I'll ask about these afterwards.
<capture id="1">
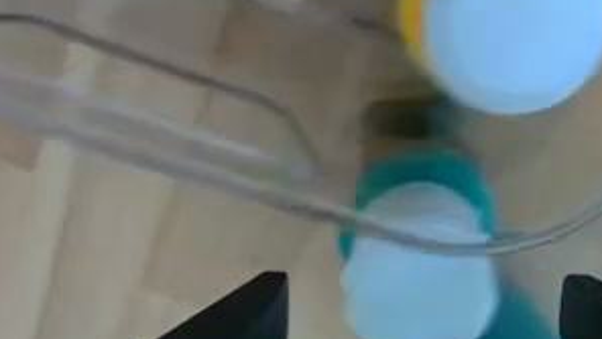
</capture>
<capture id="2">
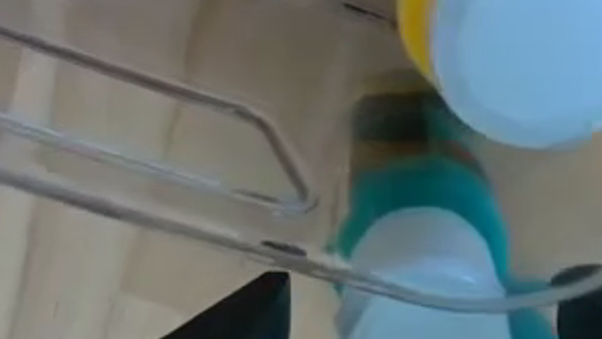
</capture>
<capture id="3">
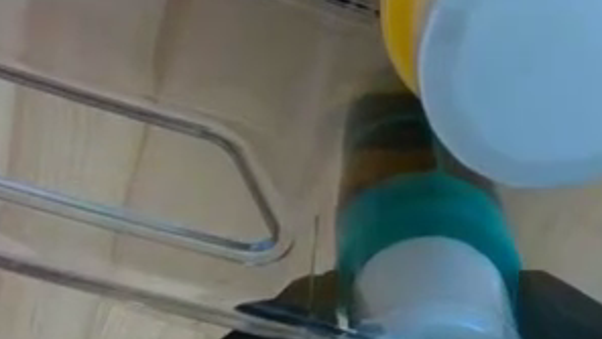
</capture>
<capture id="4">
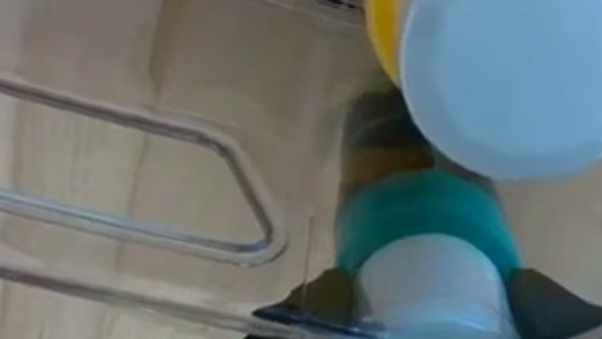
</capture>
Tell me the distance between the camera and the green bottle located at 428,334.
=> That's 3.2 inches.
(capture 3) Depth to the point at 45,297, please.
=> Close to 8.3 inches.
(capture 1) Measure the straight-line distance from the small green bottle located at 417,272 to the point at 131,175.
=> I get 5.3 inches.
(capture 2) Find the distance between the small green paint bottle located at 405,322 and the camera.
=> It's roughly 3.7 inches from the lens.
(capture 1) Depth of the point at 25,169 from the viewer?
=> I'd estimate 9.0 inches.
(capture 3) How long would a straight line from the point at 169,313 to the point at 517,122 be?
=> About 6.5 inches apart.
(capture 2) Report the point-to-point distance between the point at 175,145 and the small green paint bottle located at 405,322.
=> roughly 4.7 inches
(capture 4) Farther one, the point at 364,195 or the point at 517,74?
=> That's the point at 364,195.
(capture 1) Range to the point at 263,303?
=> Depth: 3.6 inches.
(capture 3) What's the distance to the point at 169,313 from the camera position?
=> Roughly 8.2 inches from the viewpoint.
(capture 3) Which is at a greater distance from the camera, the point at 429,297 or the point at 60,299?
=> The point at 60,299 is further away.
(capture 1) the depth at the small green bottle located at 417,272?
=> Depth: 4.4 inches.
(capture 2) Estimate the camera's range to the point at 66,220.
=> The point at 66,220 sits about 8.4 inches away.
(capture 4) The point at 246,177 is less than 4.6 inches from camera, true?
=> no
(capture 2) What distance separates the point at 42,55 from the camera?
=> Maybe 7.6 inches.
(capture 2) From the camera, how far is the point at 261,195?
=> 7.9 inches from the camera.
